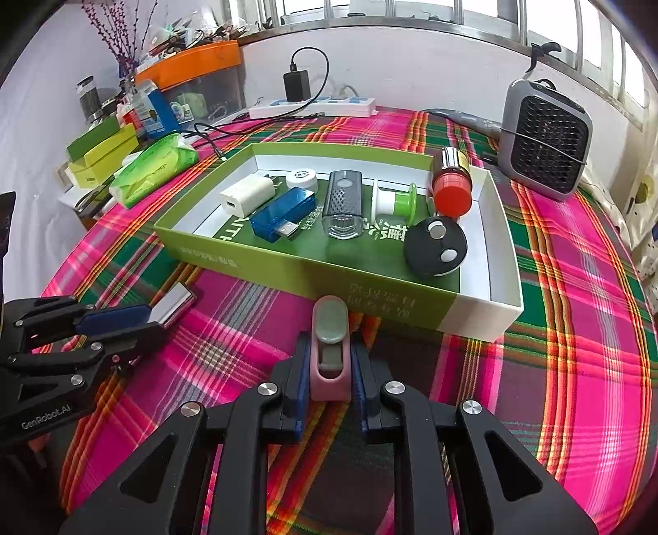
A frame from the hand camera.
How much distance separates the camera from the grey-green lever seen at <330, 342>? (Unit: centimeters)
Approximately 11.0 centimeters

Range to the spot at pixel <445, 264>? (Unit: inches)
Approximately 5.3 inches

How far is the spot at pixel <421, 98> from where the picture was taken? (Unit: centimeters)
Approximately 40.3 centimeters

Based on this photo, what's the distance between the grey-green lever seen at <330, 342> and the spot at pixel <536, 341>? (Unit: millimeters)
Approximately 128 millimeters

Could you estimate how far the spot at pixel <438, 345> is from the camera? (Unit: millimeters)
Approximately 123 millimeters

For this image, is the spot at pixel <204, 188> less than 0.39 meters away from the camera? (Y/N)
Y

